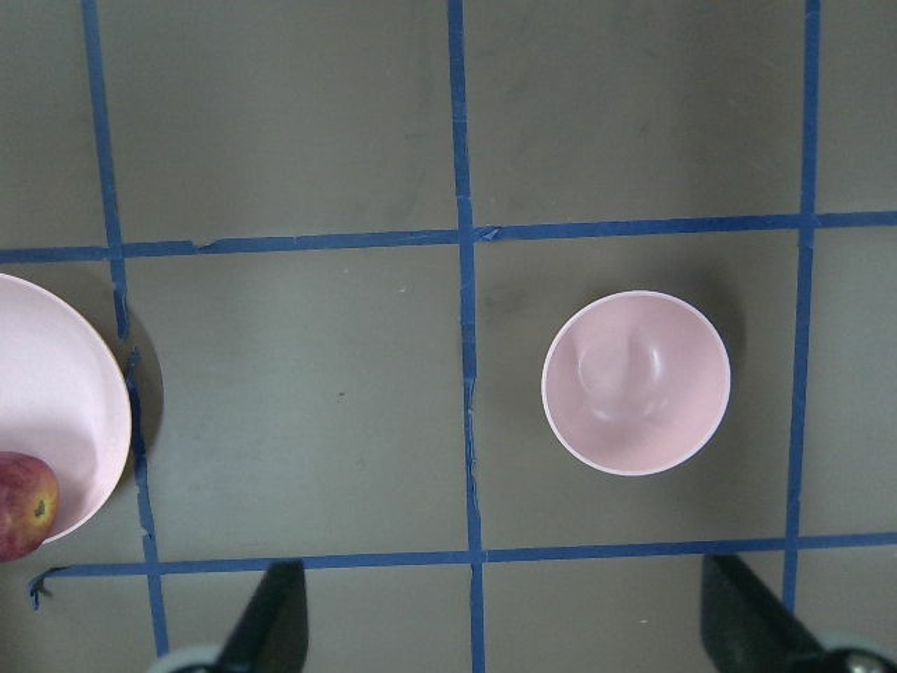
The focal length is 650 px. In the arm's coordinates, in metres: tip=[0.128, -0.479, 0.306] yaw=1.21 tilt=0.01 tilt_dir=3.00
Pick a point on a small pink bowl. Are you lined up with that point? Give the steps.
Small pink bowl: pixel (637, 377)
Going straight down, the gripper lands at: (473, 381)
Offset right in the image ≈ 0.114 m
Offset up in the image ≈ 0.000 m
Image right, in the arm's axes = (cos(yaw), sin(yaw)) = (cos(1.21), sin(1.21)) = (0.353, 0.936)
Image up, in the arm's axes = (-sin(yaw), cos(yaw)) = (-0.936, 0.353)
Move = offset right × image right + offset up × image up = 0.114 × (0.353, 0.936) + 0.000 × (-0.936, 0.353) = (0.040, 0.107) m
Goal = tip + move = (0.128, -0.479) + (0.040, 0.107) = (0.168, -0.372) m
Distance to move = √(0.040² + 0.107²) = 0.114 m
Lined up (within 0.02 m)? 0.114 ≥ 0.02, so no
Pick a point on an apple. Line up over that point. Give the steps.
Apple: pixel (30, 487)
Going straight down, the gripper lands at: (473, 381)
Offset right in the image ≈ -0.290 m
Offset up in the image ≈ -0.056 m
Image right, in the arm's axes = (cos(yaw), sin(yaw)) = (cos(1.21), sin(1.21)) = (0.353, 0.936)
Image up, in the arm's axes = (-sin(yaw), cos(yaw)) = (-0.936, 0.353)
Move = offset right × image right + offset up × image up = -0.290 × (0.353, 0.936) + (-0.056) × (-0.936, 0.353) = (-0.050, -0.291) m
Goal = tip + move = (0.128, -0.479) + (-0.050, -0.291) = (0.078, -0.770) m
Distance to move = √((-0.050)² + (-0.291)²) = 0.295 m
Lined up before the move (within 0.02 m)? 0.295 ≥ 0.02, so no
